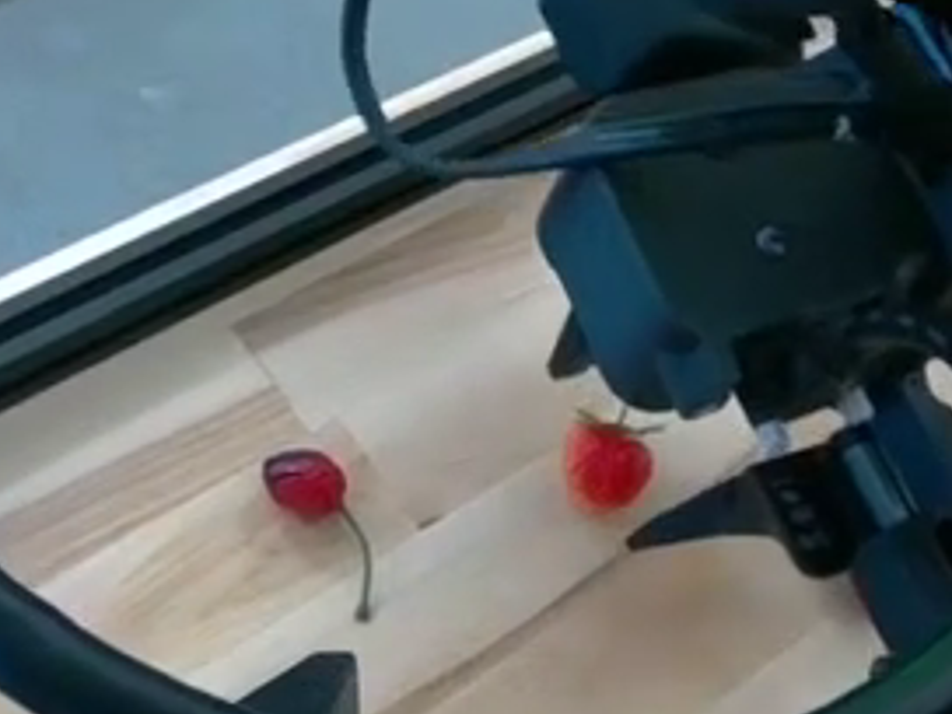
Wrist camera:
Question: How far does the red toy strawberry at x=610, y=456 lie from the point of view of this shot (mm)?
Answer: I'd say 329 mm.

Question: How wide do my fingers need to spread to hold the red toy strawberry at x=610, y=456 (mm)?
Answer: 26 mm, roughly.

